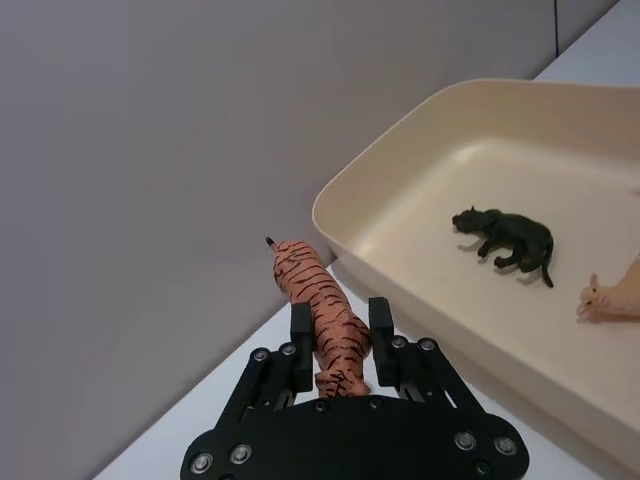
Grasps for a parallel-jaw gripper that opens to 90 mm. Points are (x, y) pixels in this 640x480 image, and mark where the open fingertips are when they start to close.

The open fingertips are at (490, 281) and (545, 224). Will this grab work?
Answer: Yes

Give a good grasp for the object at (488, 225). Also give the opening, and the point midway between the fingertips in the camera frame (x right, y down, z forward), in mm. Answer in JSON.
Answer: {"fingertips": [[484, 279], [537, 220]], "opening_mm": 78, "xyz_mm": [164, 13, 336]}

